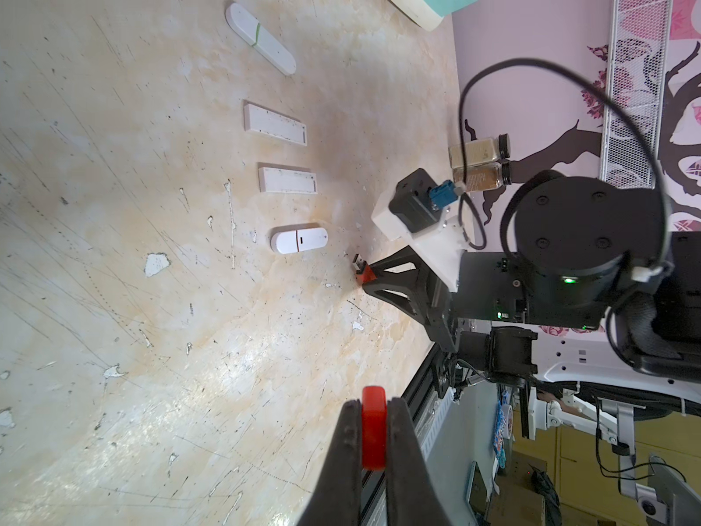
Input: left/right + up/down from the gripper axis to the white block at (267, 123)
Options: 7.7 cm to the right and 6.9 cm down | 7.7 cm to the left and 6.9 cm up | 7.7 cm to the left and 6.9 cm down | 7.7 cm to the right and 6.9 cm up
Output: 7.7 cm to the left and 6.9 cm up
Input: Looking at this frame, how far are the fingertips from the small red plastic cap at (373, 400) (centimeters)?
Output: 0.9 cm
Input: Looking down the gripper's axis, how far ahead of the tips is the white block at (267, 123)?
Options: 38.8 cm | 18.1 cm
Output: 18.1 cm
